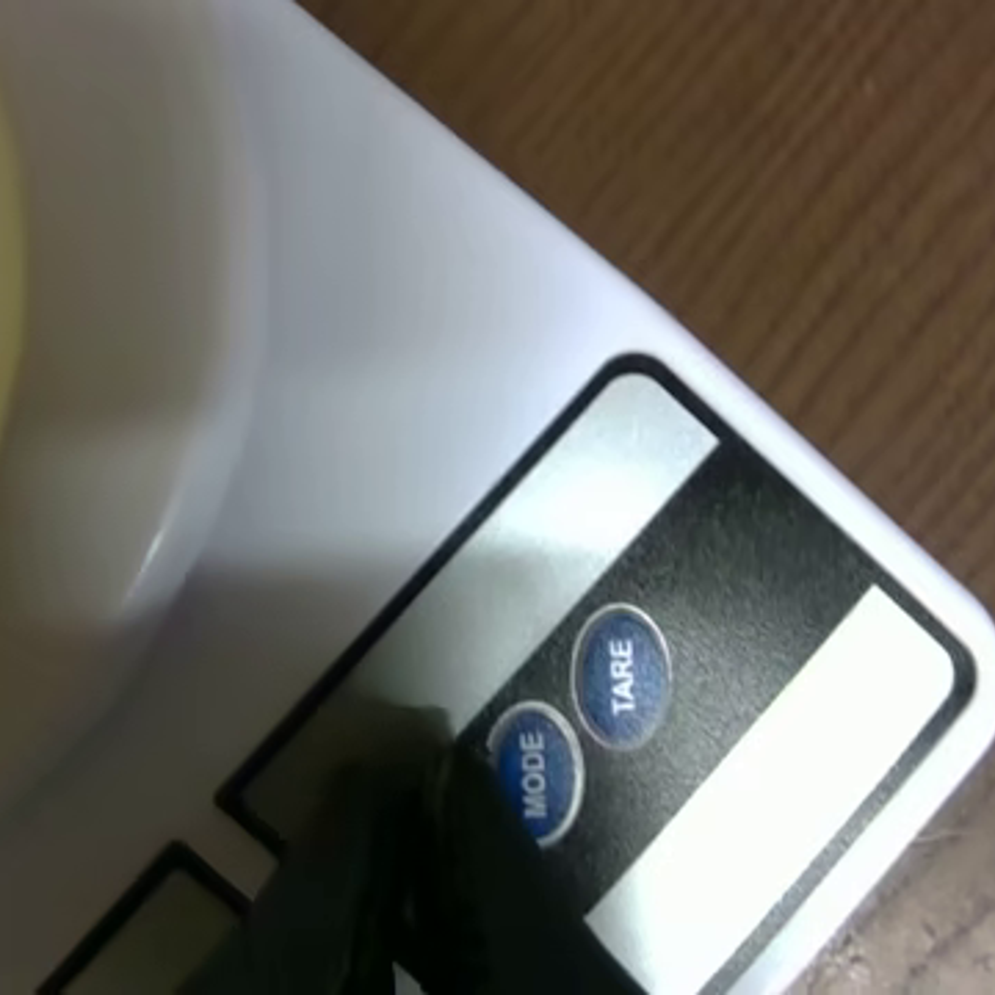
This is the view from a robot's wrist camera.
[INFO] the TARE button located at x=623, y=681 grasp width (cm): 1
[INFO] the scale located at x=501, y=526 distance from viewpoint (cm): 10
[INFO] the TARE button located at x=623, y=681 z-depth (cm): 10
